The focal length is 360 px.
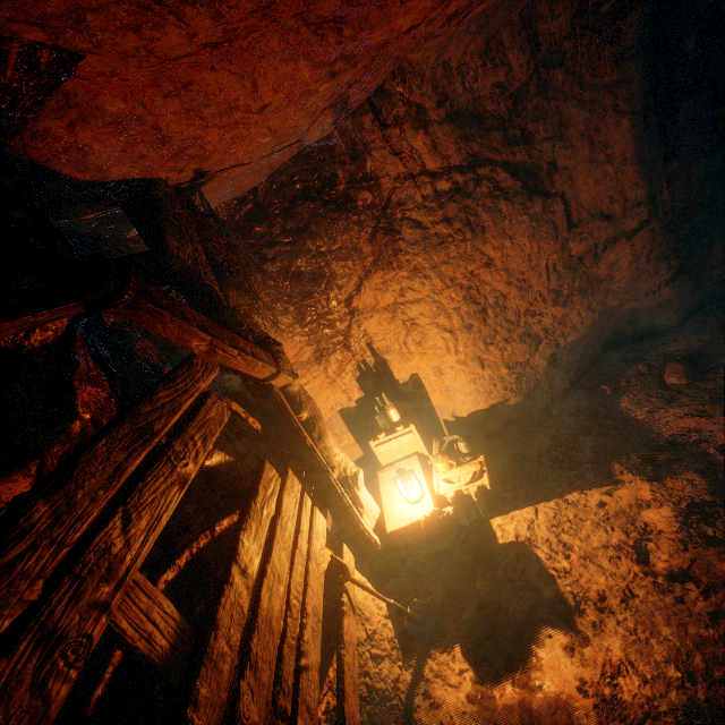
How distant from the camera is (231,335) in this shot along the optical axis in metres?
2.51

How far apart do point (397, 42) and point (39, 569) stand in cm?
357

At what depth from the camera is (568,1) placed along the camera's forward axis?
3.27 metres

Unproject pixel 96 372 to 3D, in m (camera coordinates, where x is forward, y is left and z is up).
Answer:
(2.39, 1.75, -0.06)

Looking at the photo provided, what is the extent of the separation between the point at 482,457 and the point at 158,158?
422cm

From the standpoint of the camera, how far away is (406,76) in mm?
3381

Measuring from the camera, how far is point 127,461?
167 cm

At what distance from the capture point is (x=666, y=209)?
4.76 m

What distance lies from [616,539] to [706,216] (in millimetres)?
4666

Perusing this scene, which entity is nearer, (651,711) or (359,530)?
(651,711)

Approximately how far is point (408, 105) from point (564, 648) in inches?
194

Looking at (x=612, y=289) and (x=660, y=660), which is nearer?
(x=660, y=660)

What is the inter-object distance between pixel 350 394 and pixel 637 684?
4.12 metres

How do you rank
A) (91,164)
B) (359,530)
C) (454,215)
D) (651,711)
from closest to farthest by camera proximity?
(91,164) → (651,711) → (359,530) → (454,215)

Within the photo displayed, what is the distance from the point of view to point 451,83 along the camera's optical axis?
3732 mm

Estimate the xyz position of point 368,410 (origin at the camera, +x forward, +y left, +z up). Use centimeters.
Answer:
(577, -10, -77)

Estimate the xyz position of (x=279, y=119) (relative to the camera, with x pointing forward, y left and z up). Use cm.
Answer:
(260, 60, 175)

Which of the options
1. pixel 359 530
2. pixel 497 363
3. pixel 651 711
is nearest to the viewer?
pixel 651 711

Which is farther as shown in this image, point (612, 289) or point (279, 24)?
point (612, 289)

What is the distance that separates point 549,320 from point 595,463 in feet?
7.07

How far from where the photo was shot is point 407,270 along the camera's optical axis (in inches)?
184

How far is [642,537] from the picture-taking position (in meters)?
3.26

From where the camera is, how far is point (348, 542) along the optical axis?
12.1ft
